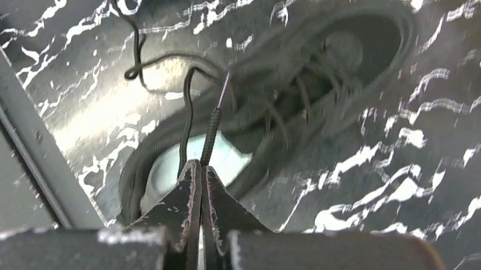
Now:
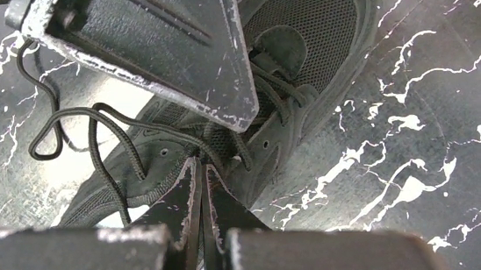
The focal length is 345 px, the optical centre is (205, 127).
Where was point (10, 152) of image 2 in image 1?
[89, 88]
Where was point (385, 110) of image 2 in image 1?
[398, 126]
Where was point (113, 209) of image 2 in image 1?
[202, 132]
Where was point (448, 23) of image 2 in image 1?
[459, 70]
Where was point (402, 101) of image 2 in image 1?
[412, 122]
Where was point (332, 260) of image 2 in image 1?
on the gripper
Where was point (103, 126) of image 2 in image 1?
[173, 86]
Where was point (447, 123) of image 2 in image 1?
[442, 145]
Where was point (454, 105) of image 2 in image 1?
[450, 133]
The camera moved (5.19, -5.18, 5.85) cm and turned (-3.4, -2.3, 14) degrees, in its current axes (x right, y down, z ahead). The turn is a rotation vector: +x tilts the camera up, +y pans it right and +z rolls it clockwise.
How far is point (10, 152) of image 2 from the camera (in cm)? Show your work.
In image 1: (89, 88)
Lens distortion: small
Corrected for the turn = (89, 88) rotated by (3.4, 2.3, -14) degrees = (95, 95)
Shift in x = 95 - 10 = 85 px
Pixels from centre = 95 - 205 = -110 px
Depth = (focal length · move right - pixels from centre · move ahead) / shift = (345 · 5.19 - (-110) · 5.85) / 85 = (1790.55 - (-643.5)) / 85 = 2434.05 / 85 = 28.6 cm
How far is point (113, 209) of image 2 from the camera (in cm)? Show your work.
In image 1: (202, 132)
Lens distortion: small
Corrected for the turn = (202, 132) rotated by (3.4, 2.3, -14) degrees = (215, 111)
Shift in x = 215 - 113 = 102 px
Pixels from centre = 215 - 205 = 10 px
Depth = (focal length · move right - pixels from centre · move ahead) / shift = (345 · 5.19 - 10 · 5.85) / 102 = (1790.55 - 58.5) / 102 = 1732.05 / 102 = 17.0 cm
